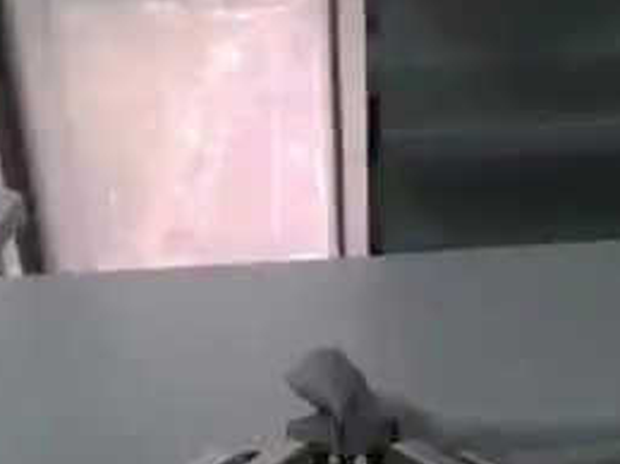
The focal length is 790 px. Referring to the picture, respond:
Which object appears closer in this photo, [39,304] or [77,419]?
[77,419]

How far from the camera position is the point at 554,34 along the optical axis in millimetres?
1421

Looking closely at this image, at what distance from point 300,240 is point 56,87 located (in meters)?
0.62

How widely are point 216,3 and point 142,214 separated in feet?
1.62

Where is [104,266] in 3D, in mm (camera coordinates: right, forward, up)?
(-476, 1812, -81)

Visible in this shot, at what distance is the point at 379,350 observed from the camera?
45.2 centimetres

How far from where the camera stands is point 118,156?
1719 millimetres

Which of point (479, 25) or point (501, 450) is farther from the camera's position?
point (479, 25)

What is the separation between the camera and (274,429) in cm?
38.8

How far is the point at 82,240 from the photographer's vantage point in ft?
5.87

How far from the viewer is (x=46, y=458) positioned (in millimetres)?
374

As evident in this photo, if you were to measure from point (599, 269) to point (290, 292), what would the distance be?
0.21 m

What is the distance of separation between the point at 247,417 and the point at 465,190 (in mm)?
1161

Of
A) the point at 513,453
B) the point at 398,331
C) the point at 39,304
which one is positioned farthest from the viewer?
the point at 39,304

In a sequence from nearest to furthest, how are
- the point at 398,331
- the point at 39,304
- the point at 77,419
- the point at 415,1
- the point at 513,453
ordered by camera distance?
the point at 513,453 < the point at 77,419 < the point at 398,331 < the point at 39,304 < the point at 415,1

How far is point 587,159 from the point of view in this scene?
1480 mm

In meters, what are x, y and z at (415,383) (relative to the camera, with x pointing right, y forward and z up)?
(0.055, 0.417, -0.080)

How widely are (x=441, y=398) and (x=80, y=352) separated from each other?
212mm

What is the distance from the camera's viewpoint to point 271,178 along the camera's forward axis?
1744 millimetres

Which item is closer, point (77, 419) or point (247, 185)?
point (77, 419)

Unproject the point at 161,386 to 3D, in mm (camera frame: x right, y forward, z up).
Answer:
(-81, 428, -84)

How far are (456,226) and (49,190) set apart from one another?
891 millimetres

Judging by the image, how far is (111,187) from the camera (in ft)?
5.72
